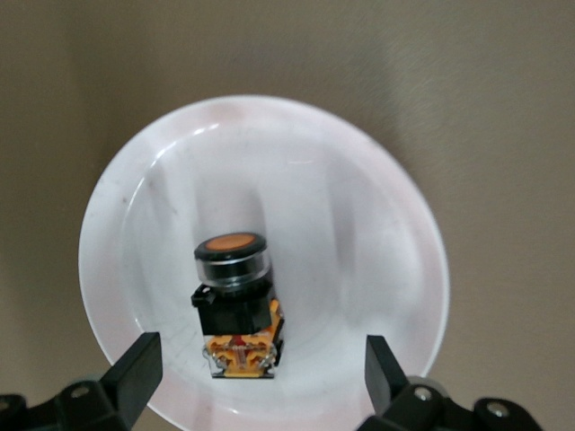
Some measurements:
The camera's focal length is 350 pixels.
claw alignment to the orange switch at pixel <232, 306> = 0.016 m to the left; 0.019 m up.
